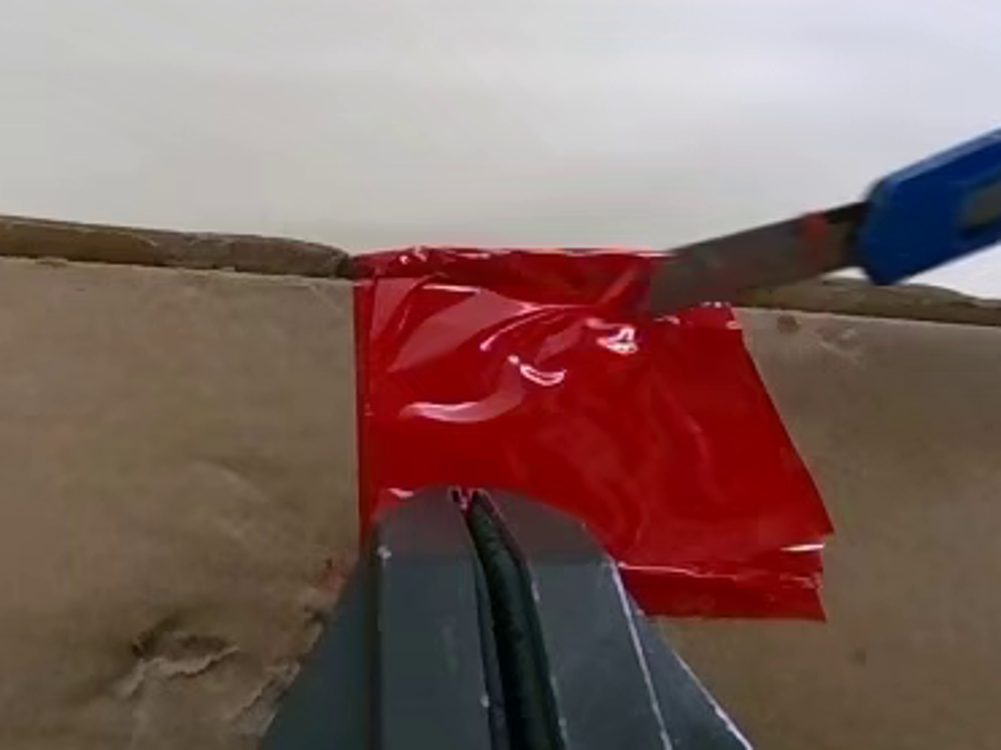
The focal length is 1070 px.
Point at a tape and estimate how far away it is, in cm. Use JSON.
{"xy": [597, 422], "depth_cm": 12.4}
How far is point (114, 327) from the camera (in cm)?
12.3
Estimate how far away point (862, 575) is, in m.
0.12
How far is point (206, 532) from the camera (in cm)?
10.6
